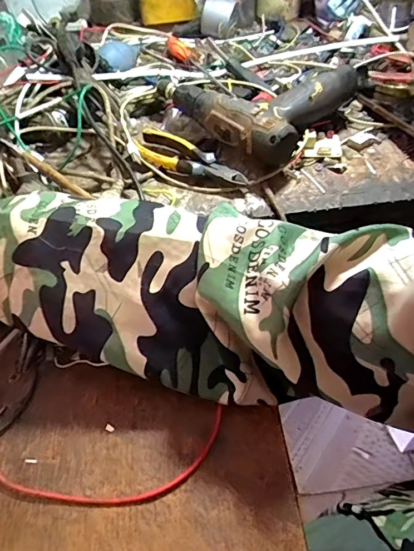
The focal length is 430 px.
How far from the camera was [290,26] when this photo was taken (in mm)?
810

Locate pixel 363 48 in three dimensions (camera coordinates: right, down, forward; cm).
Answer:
(26.3, -38.4, 73.0)

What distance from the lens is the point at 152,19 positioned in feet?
2.598

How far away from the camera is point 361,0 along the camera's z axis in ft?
2.570

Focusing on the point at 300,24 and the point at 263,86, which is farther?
the point at 300,24

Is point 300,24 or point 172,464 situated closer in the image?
point 172,464

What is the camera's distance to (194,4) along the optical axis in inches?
31.85

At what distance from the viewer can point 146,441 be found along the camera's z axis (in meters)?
0.352

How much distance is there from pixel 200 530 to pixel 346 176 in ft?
1.344

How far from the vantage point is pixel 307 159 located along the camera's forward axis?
1.764 feet

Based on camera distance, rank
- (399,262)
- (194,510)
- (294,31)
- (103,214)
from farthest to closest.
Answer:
(294,31), (103,214), (194,510), (399,262)

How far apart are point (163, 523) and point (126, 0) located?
2.656 feet

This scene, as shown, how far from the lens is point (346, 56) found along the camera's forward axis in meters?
0.736

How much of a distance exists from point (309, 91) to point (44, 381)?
0.441 metres

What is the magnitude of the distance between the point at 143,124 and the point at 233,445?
452 mm

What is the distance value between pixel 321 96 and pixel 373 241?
0.946 feet

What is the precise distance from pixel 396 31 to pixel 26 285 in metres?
0.732

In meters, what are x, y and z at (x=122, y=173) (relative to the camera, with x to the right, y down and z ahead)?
(-0.101, -0.122, 0.518)

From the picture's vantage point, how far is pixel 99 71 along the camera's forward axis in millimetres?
623

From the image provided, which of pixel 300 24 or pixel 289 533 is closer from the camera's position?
pixel 289 533

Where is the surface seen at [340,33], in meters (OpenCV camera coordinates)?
(0.244, -0.441, 0.789)

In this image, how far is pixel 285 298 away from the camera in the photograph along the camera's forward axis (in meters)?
0.298

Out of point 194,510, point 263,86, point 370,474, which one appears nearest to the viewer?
point 194,510
